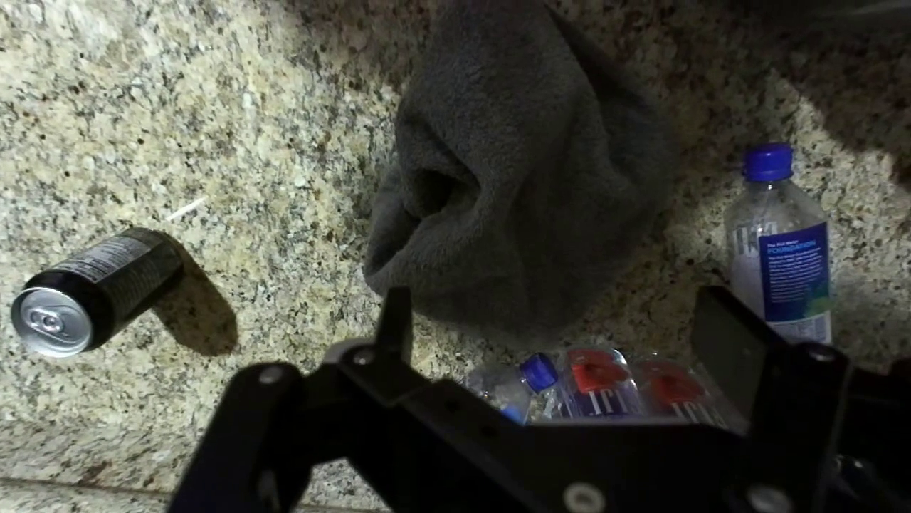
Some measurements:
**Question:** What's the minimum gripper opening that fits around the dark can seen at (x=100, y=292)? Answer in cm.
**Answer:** around 6.5 cm

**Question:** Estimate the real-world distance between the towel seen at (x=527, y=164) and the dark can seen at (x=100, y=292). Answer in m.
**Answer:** around 0.309 m

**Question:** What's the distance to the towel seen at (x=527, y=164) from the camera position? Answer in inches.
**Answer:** around 12.8 in

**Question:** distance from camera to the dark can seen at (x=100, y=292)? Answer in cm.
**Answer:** around 36.8 cm

